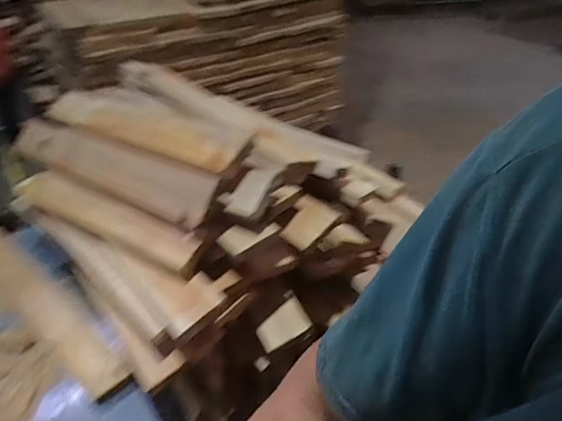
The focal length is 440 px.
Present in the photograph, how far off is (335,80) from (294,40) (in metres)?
0.347

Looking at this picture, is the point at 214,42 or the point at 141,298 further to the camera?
the point at 214,42

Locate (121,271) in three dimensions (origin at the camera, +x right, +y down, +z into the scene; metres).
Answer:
(-0.222, 0.085, 0.625)

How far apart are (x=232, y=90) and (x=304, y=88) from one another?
0.407 meters

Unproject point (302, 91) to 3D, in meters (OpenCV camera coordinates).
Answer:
(0.104, -0.566, 2.088)

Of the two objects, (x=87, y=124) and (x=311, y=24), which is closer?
(x=87, y=124)

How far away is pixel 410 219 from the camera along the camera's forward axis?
34.60 inches

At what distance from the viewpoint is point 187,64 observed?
1.687m

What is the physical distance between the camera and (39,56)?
6.344 feet

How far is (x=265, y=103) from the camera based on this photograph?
196.7 centimetres

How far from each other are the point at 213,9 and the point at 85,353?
1.435m

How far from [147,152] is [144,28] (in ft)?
3.467

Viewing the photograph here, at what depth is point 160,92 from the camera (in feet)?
2.924

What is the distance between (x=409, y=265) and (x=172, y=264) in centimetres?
40.5

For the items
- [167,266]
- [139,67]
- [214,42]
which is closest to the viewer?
[167,266]

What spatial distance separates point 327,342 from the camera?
0.303 meters

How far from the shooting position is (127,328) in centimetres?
59.6

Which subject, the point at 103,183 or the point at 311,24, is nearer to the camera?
the point at 103,183

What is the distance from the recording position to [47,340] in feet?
2.406

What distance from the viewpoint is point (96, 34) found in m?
1.380

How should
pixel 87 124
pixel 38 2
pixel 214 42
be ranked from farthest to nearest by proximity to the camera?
pixel 38 2 → pixel 214 42 → pixel 87 124

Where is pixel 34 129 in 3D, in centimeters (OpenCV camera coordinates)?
(-47.2, -15.5, 86.4)

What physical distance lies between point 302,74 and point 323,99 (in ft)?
0.912
